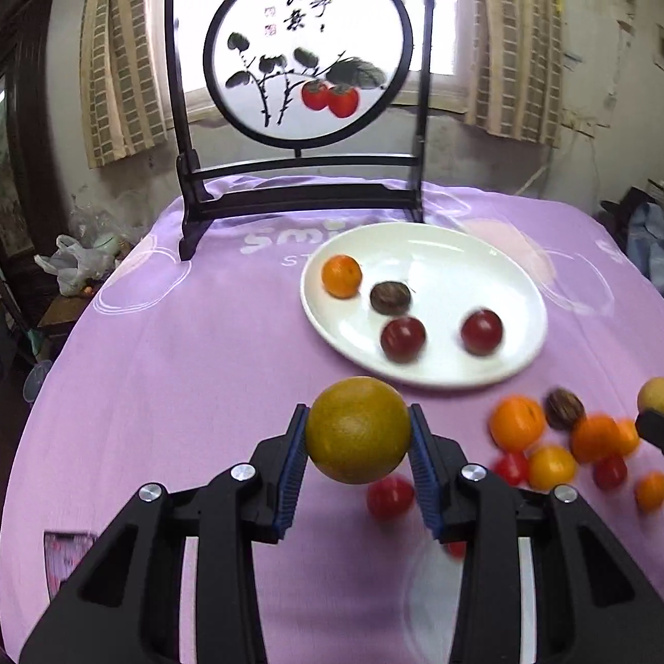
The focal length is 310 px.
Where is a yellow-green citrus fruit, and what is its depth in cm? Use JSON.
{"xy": [358, 430], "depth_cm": 9.6}
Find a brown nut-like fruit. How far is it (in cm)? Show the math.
Location: (390, 298)
Opposite edges: (370, 298), (411, 298)
Apparent span = 411 - 370 = 41 px
Physical span: about 4.2 cm
Depth = focal length * physical span / apparent span = 310 * 4.2 / 41 = 31.8 cm
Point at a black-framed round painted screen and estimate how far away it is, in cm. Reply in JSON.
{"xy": [306, 72], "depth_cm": 28.9}
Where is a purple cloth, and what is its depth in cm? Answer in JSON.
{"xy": [183, 358], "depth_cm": 27.2}
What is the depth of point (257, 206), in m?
0.433
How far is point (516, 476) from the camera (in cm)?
18.2
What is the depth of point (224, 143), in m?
0.861
